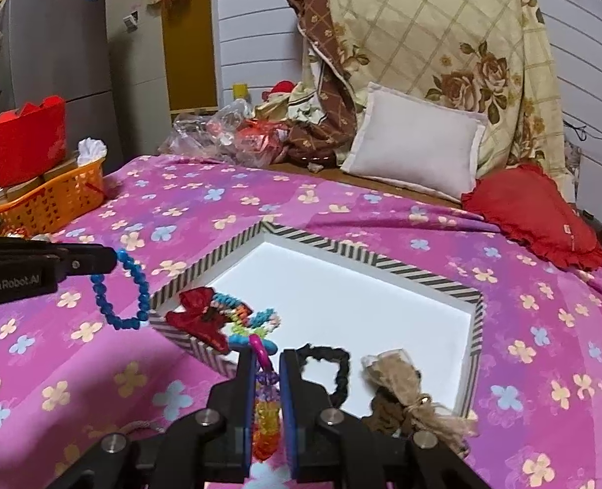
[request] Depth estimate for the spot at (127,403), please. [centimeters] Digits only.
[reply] 21.4
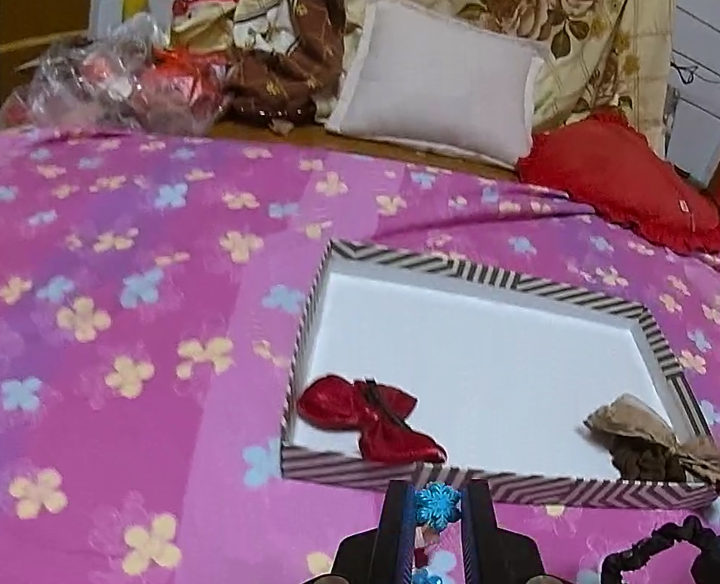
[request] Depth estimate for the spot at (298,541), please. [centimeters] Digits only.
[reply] 24.5
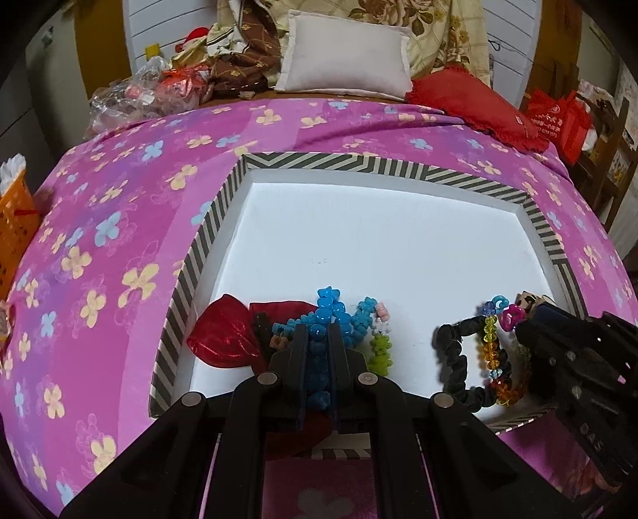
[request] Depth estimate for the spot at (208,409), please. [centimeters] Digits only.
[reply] 6.4
